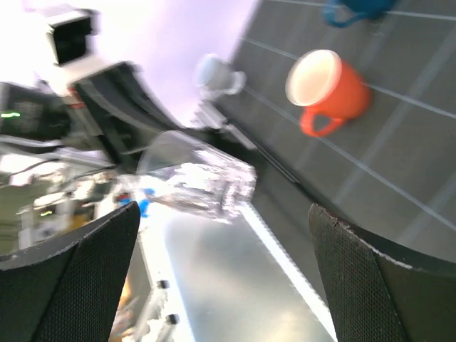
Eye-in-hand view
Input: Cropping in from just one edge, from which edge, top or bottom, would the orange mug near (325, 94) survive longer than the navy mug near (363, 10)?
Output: Top.
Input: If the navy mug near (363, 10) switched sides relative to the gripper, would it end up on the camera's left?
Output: Yes.
